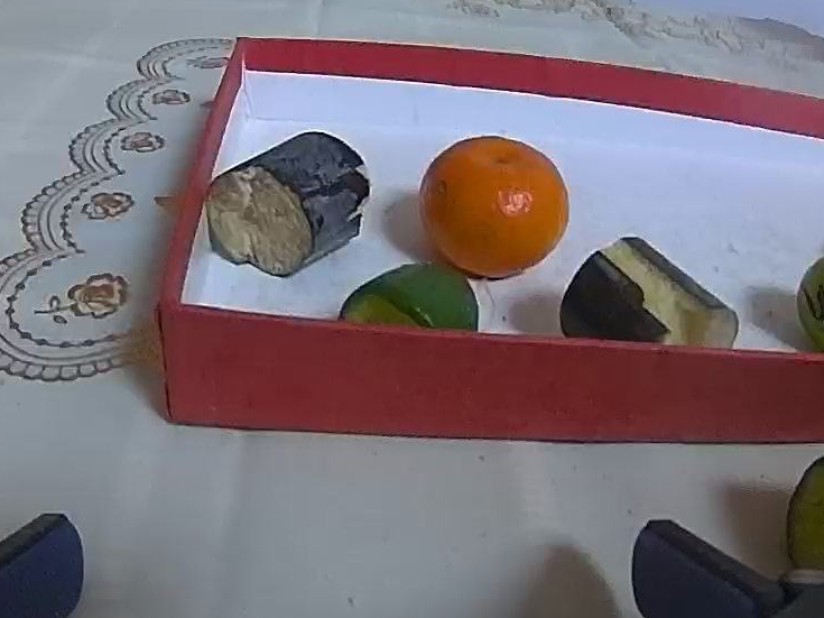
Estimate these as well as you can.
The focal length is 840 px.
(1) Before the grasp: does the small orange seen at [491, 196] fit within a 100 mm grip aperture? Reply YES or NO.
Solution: YES
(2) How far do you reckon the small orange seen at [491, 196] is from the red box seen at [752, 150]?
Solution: Straight line: 18 cm.
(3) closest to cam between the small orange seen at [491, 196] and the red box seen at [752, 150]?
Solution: The small orange, it seems.
